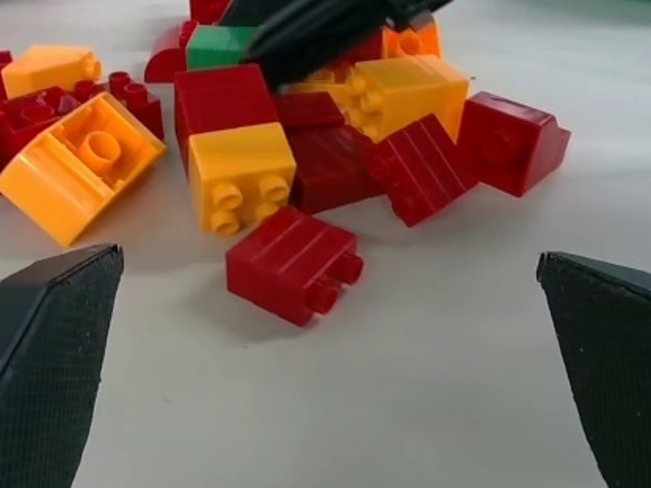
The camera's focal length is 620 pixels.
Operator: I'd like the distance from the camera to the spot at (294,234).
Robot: 19.8 centimetres
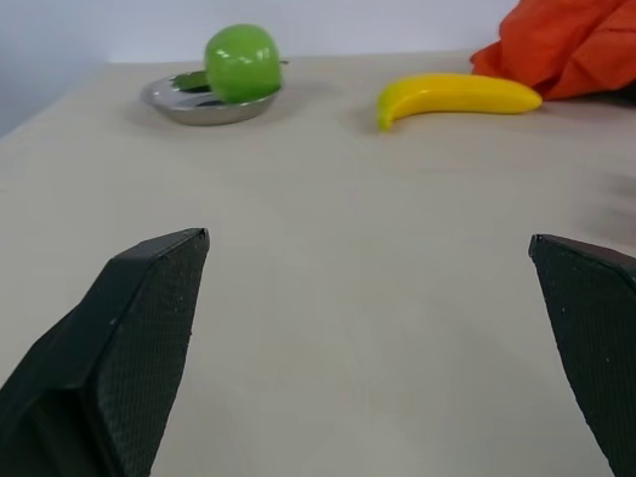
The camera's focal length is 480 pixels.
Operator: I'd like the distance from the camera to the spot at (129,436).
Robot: 6.7 centimetres
